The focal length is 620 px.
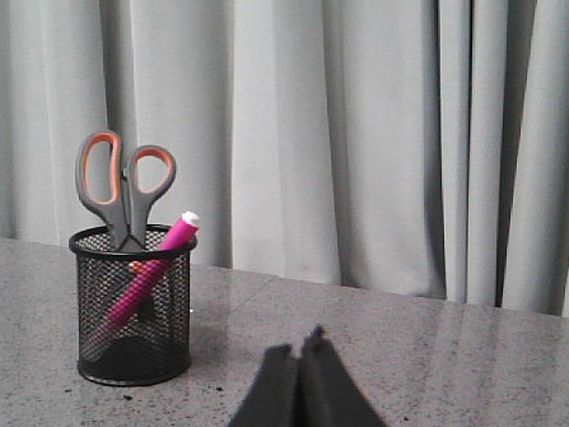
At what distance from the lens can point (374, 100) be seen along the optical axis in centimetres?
68.1

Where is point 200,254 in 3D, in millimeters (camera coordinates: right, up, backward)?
(-101, -49, -755)

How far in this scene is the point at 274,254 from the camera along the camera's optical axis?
0.712 meters

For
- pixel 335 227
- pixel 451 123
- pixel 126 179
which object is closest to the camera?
pixel 126 179

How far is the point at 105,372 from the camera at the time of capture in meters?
0.445

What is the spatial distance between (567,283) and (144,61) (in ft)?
1.680

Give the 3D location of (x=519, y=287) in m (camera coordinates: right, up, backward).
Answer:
(0.249, -0.078, -0.654)

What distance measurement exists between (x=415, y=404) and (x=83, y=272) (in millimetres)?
247

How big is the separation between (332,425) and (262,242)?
0.634m

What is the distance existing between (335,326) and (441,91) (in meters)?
0.270

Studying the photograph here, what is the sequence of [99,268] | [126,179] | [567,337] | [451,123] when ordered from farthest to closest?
[451,123] > [567,337] > [126,179] > [99,268]

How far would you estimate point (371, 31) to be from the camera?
67.0cm

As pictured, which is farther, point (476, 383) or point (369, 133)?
point (369, 133)

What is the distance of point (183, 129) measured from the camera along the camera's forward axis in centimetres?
72.5

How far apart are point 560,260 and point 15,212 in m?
0.681

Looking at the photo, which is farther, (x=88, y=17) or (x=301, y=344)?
(x=88, y=17)

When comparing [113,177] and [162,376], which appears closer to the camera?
[162,376]

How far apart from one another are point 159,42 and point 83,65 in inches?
4.03

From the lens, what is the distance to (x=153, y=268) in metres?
0.433

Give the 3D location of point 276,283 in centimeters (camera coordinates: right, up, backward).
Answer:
(-0.8, -7.7, -68.3)

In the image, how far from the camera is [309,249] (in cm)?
69.8

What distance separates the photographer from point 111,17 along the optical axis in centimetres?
74.8

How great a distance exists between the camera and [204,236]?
29.58 inches
